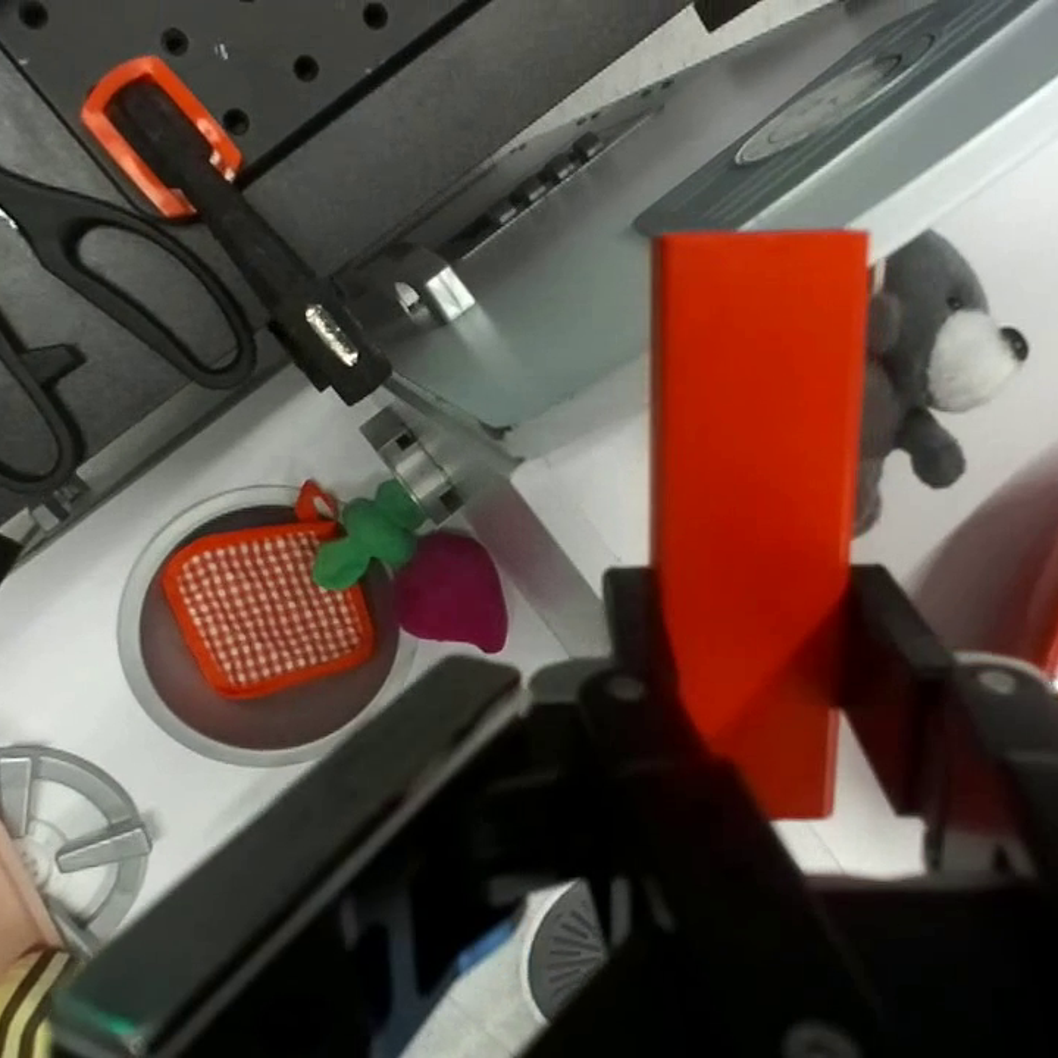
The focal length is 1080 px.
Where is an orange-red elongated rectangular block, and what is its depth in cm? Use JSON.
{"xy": [760, 397], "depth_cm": 15.2}
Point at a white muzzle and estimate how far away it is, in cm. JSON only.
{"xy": [972, 363], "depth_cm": 20.4}
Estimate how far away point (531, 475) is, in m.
0.230
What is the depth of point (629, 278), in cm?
27.0
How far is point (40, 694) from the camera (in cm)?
58.4
